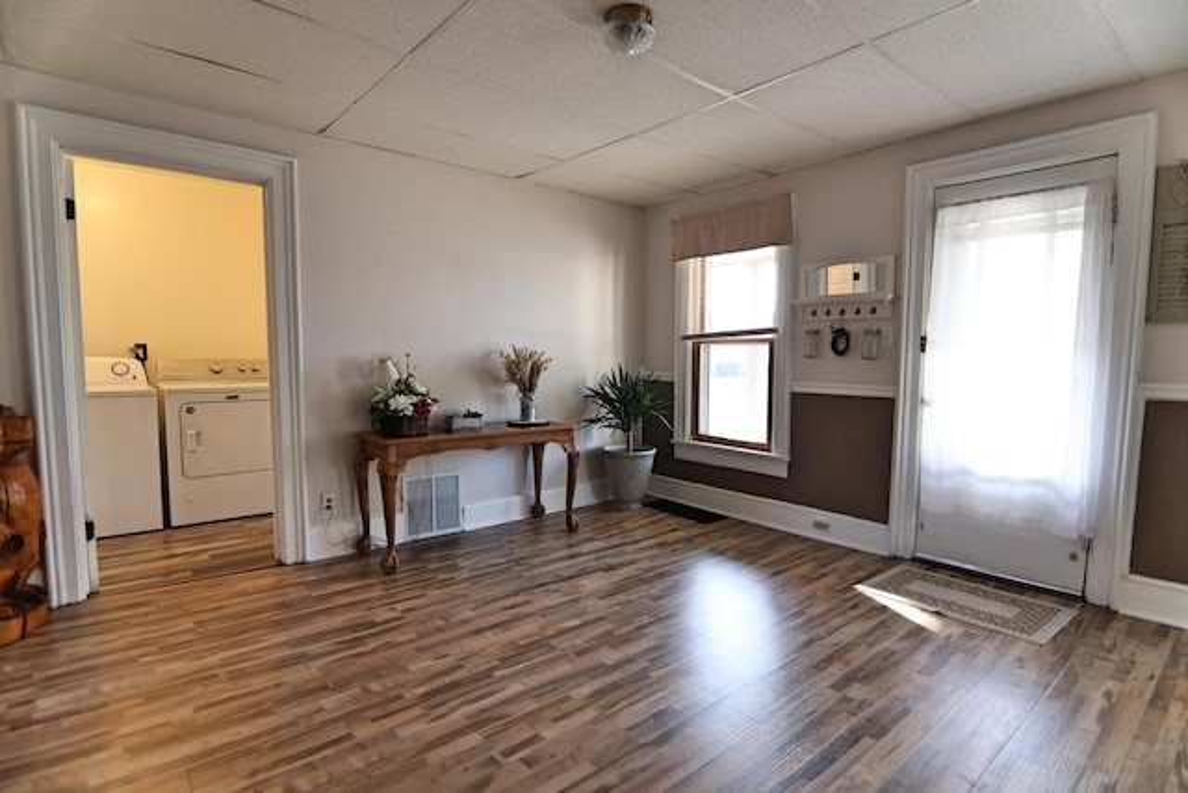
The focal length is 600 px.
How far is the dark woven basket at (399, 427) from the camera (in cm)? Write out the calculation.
Edge pixels: (376, 427), (428, 427)
Physical size ≈ 29.6 cm
Apparent size = 428 - 376 = 52 px
Depth = focal length * physical size / apparent size = 600 * 29.6 / 52 = 341.5 cm
